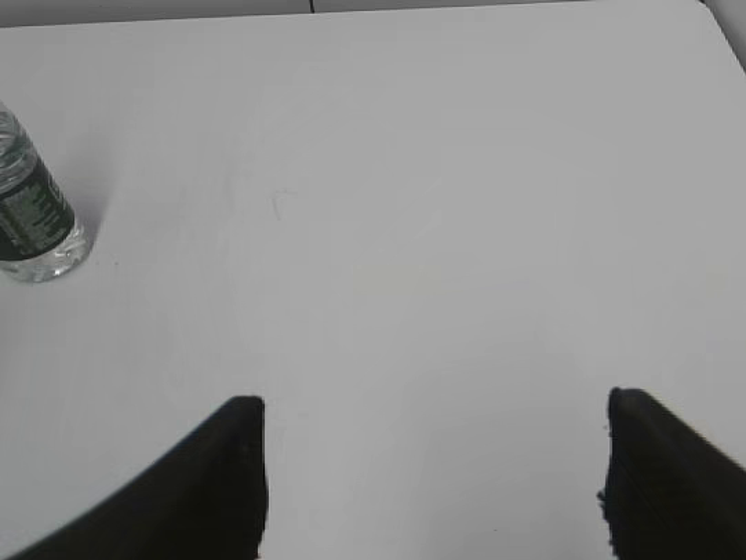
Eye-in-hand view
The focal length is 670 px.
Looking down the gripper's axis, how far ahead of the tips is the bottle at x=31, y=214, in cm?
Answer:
29.3 cm.
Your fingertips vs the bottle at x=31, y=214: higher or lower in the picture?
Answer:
Lower.
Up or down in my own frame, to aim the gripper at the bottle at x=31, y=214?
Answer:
Down.
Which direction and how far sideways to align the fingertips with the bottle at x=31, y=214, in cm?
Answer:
Left 23.3 cm.
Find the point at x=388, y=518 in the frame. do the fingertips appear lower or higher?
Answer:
Higher.
